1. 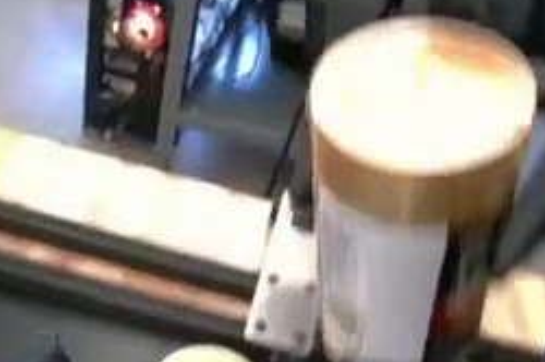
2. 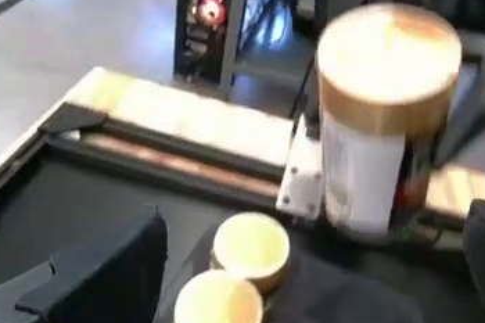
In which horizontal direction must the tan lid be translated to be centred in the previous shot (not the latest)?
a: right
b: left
b

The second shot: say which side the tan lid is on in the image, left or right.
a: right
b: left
a

